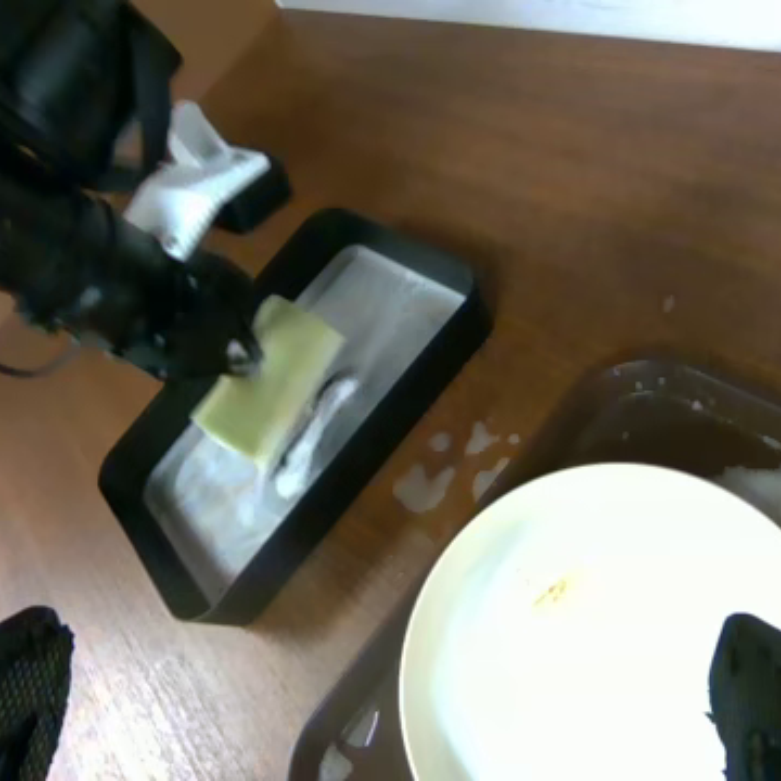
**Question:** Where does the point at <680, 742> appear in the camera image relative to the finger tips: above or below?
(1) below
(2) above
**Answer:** 1

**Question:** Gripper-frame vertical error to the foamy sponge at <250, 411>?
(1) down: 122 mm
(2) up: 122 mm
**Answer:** 1

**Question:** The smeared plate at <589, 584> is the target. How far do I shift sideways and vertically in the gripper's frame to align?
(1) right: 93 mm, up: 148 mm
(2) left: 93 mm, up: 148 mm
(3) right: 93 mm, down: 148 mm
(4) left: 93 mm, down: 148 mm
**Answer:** 3

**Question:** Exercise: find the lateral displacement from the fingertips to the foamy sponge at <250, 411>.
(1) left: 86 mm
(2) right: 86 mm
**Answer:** 1

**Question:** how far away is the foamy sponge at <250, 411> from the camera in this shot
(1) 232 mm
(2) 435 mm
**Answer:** 2

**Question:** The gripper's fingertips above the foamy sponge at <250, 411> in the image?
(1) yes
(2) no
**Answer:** 2

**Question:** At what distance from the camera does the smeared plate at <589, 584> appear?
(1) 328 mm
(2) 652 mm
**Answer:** 1

